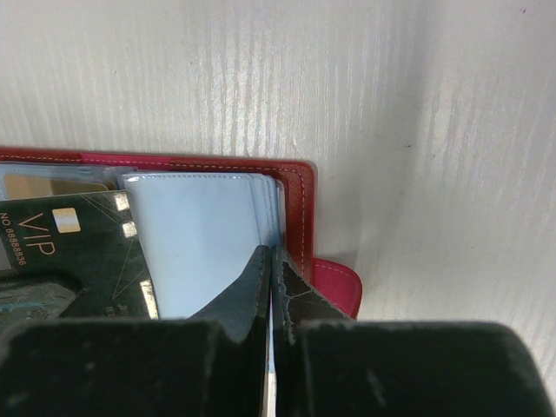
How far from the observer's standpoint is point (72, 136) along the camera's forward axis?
159 millimetres

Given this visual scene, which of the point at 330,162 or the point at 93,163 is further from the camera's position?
the point at 93,163

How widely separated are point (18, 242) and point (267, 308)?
124mm

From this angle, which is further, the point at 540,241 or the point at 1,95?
the point at 1,95

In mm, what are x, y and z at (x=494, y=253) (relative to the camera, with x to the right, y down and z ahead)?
(79, 16, 137)

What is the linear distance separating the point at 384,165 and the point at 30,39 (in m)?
0.14

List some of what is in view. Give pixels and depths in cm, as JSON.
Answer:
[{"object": "dark card", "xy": [73, 243], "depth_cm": 15.7}]

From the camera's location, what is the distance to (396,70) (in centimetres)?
12.0

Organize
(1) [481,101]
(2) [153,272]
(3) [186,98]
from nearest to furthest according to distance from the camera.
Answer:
(1) [481,101], (3) [186,98], (2) [153,272]

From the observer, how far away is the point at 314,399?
31 millimetres

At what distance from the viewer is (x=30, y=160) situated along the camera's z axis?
16.8 centimetres

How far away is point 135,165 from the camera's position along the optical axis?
0.15 metres

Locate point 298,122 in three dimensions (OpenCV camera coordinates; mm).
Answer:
(7, -30, 134)

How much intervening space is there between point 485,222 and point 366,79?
0.07 m

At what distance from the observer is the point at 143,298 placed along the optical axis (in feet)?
0.56

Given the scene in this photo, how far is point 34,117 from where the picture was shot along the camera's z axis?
160mm

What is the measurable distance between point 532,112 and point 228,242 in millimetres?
115

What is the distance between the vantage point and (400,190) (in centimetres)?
13.5
